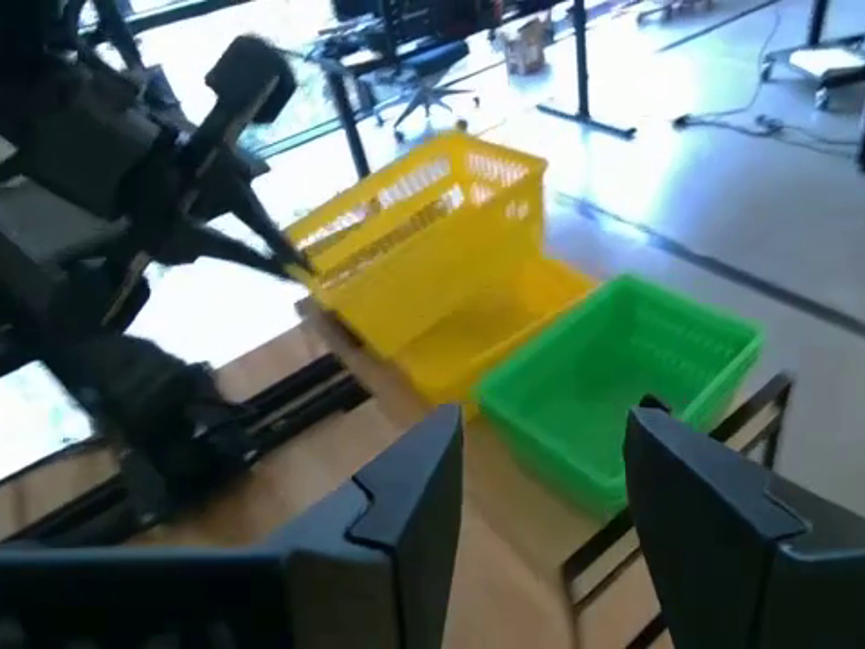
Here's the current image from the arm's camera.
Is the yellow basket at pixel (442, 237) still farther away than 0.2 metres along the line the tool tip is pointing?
Yes.

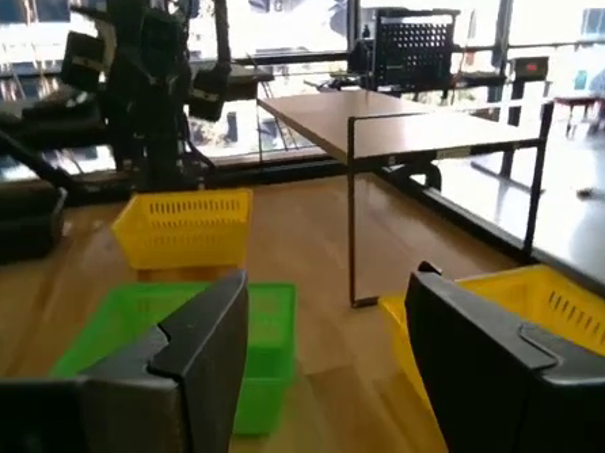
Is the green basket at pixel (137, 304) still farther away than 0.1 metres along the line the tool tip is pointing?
Yes.

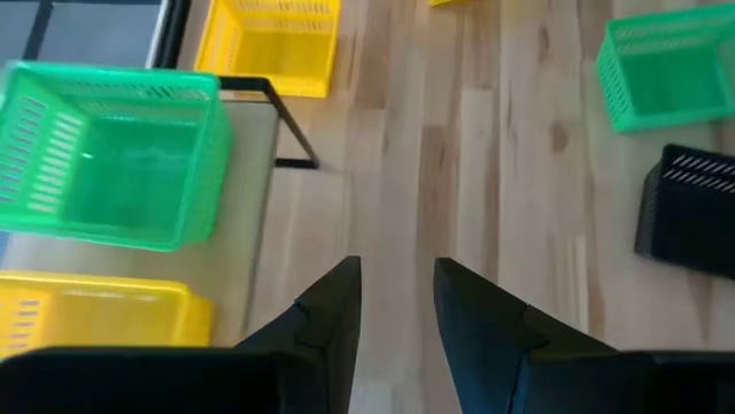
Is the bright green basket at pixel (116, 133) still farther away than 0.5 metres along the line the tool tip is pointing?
No.

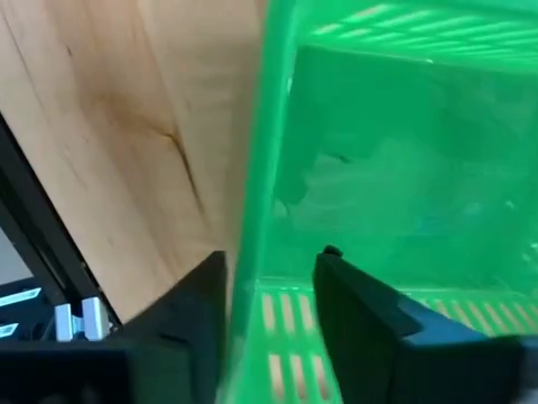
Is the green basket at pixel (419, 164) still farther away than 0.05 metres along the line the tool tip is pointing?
No.

